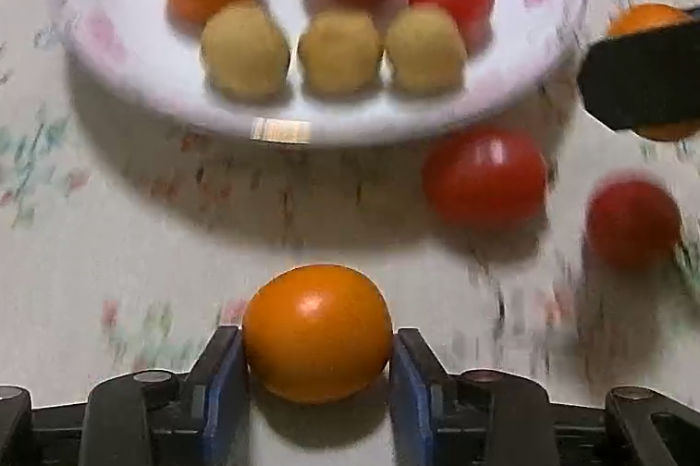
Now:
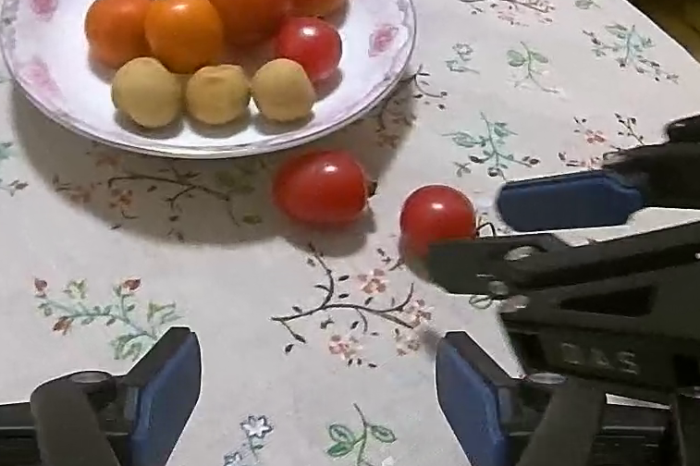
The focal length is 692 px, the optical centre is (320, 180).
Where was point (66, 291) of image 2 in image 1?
[142, 324]
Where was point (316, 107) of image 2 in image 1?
[468, 71]
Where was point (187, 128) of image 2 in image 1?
[299, 98]
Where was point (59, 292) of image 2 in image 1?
[133, 325]
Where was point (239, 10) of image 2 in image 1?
out of view
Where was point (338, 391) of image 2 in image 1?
hidden
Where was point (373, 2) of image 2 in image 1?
out of view
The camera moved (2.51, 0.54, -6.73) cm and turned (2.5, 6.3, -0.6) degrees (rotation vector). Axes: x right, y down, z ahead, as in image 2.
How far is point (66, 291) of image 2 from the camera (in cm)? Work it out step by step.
Same point in image 1: (142, 324)
Lens distortion: too large to triangulate
Estimated depth: about 23.9 cm
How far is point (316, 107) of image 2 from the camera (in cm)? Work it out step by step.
Same point in image 1: (468, 71)
Lens distortion: small
Corrected for the turn = (468, 71) rotated by (-2.5, -6.3, 0.6) degrees = (390, 105)
Parallax in x = 390 - 316 = 74 px
Pixels from centre = 390 - 320 = 70 px
Depth = (focal length * move right - pixels from centre * move ahead) / parallax = (692 * 2.51 - 70 * (-6.73)) / 74 = (1736.92 - (-471.1)) / 74 = 2208.02 / 74 = 29.8 cm
